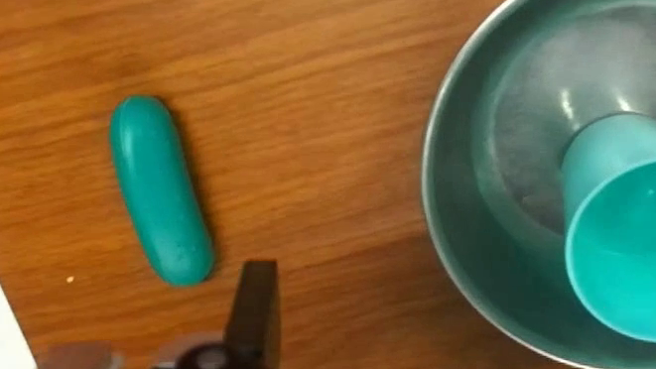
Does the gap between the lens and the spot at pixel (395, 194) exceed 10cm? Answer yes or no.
yes
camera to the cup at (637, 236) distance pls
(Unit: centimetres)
23cm
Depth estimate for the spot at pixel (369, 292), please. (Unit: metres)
0.27m
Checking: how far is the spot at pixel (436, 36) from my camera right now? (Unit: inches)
9in
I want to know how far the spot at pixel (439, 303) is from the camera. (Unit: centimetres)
27cm
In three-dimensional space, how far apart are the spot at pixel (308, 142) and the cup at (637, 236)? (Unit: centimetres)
11cm
